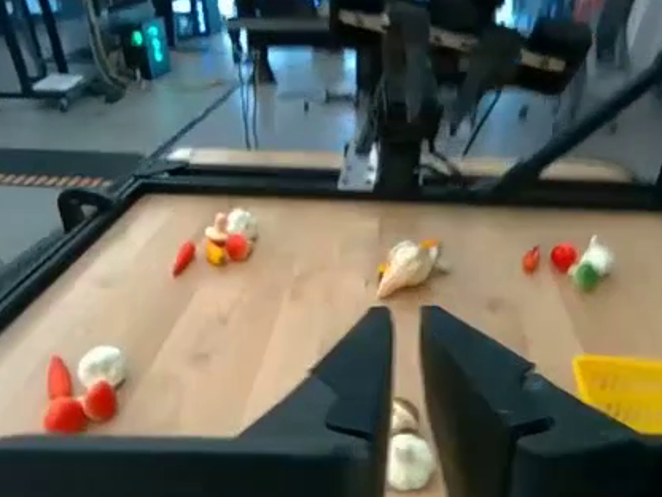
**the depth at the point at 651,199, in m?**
0.671 m

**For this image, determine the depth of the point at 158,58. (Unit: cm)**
526.5 cm

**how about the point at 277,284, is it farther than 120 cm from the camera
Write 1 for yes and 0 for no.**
0

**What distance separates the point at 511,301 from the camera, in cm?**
51.6 cm

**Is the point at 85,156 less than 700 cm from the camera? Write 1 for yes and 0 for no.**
1

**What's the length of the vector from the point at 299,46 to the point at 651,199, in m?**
0.888 m

